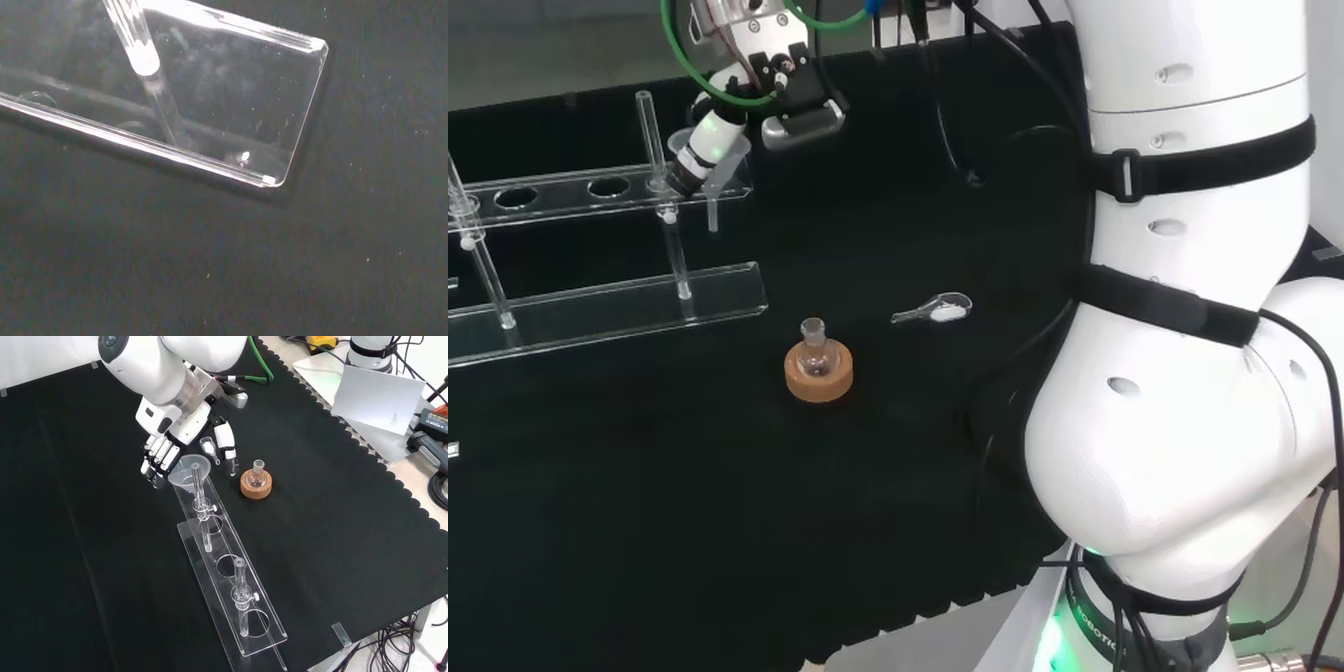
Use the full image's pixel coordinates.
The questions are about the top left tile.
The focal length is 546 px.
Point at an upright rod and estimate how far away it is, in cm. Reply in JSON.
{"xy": [127, 18], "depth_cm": 27.0}
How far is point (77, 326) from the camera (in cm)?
28.3
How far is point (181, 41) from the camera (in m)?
0.330
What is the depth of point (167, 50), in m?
0.328
